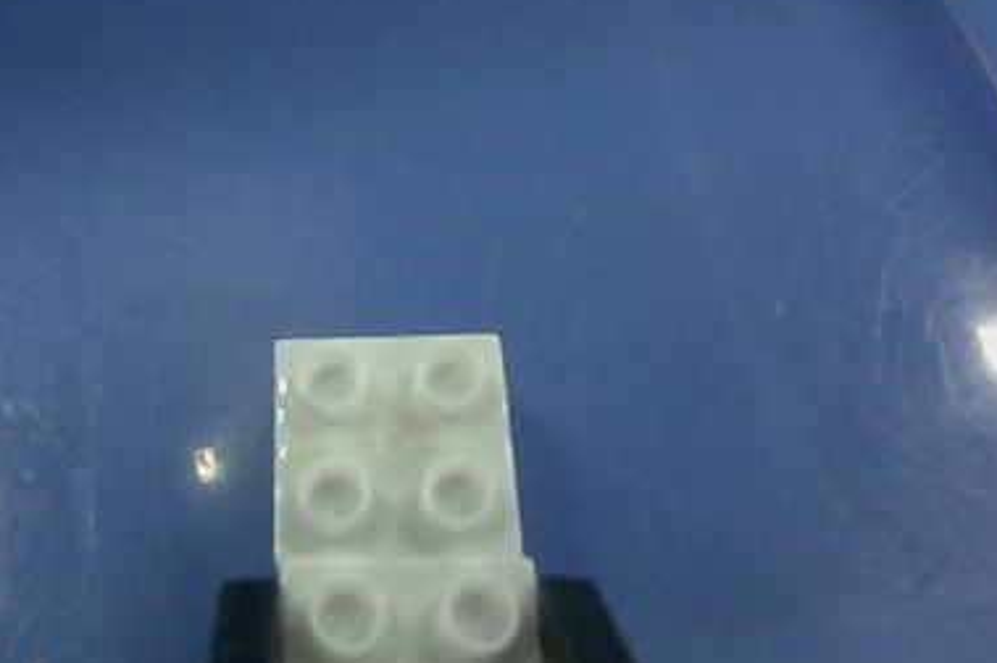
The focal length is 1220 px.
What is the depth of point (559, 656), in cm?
14.1
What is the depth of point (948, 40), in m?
0.223
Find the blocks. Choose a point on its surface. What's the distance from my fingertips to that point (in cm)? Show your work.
Where the fingertips would meet: pixel (408, 656), depth ≈ 16.0 cm
Blocks: pixel (390, 464), depth ≈ 16.3 cm
Ahead = object depth − fingertip depth = 16.3 − 16.0 = 0.3 cm
Right of the fingertips ≈ -0.2 cm
Down from the fingertips ≈ -2.4 cm
Total distance = √(ahead² + right² + down²) = √(0.3² + (-0.2)² + (-2.4)²) = 2.4 cm
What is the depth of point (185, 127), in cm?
21.8
